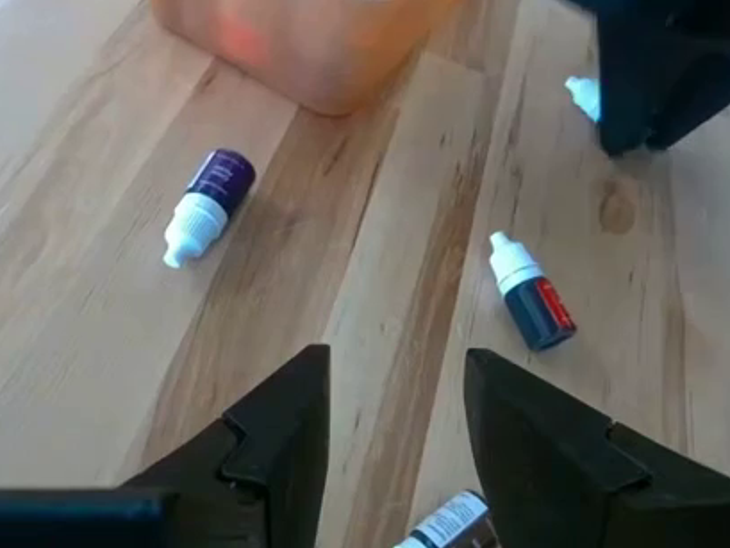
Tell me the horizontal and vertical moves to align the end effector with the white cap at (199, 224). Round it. 0.06 m to the left / 0.00 m up.
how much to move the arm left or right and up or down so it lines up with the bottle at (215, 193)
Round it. 0.06 m to the left / 0.01 m up.
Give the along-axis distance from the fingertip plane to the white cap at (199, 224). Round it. 0.10 m.
